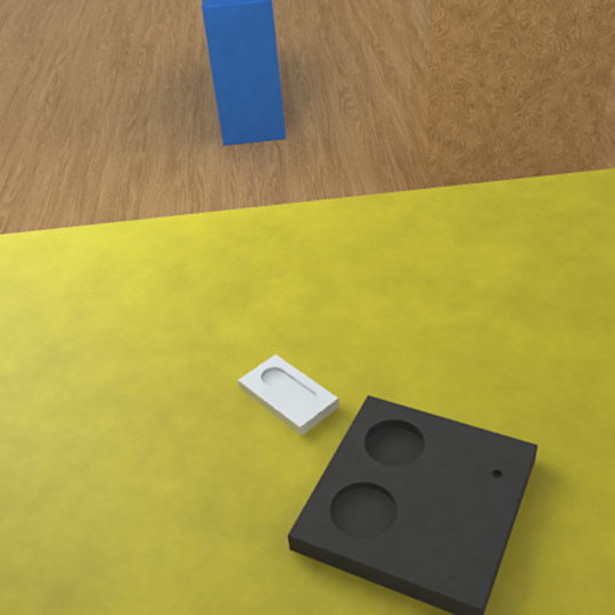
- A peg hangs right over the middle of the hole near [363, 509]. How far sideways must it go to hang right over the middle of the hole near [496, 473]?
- 3.7 inches
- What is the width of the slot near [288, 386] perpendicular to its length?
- 0.8 inches
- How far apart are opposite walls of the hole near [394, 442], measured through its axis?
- 1.7 inches
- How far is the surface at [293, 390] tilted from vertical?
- 89°
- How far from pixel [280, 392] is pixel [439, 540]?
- 7.1 inches
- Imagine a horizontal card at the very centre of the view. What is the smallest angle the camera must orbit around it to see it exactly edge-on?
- 40°
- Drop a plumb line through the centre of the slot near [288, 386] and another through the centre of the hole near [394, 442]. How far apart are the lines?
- 4.0 inches
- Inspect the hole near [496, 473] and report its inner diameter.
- 0.3 inches
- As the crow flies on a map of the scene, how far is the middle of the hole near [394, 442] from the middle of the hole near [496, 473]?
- 2.9 inches
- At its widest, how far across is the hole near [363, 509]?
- 1.7 inches
